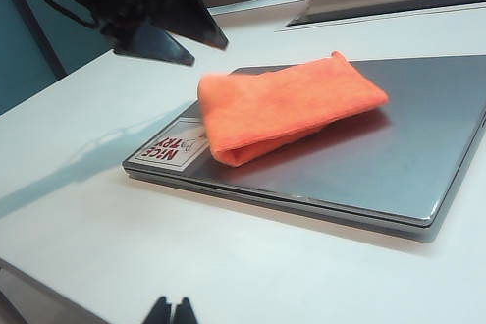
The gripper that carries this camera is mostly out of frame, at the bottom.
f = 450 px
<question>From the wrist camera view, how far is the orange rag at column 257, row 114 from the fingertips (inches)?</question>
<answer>13.3in from the fingertips.</answer>
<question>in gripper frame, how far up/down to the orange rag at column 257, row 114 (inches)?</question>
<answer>Go 4.6in down.</answer>
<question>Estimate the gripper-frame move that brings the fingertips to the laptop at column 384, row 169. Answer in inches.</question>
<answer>It's 5.0in right, 4.2in down and 8.2in forward.</answer>
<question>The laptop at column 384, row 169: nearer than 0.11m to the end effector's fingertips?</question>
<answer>No.</answer>
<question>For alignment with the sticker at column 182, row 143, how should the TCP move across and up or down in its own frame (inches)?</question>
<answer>Go 1.4in left and 6.6in down.</answer>
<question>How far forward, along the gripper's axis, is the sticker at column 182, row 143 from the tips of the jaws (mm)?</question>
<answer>343mm in the pointing direction.</answer>
